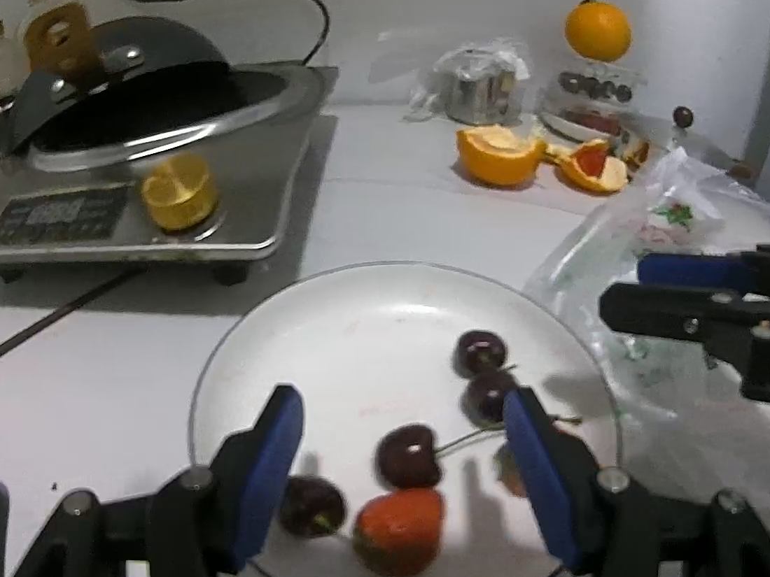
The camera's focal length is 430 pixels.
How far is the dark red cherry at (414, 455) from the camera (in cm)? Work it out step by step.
Actual size ~ 2.4 cm
Endpoints: (374, 459), (436, 454)
Size in pixels = sqrt((436 - 374)**2 + (459 - 454)**2) = 62 px
Distance = focal length * actual size / size in pixels = 430 * 2.4 / 62 = 16.6 cm
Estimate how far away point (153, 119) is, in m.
0.275
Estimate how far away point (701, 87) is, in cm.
64.7
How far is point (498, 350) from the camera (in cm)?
20.5
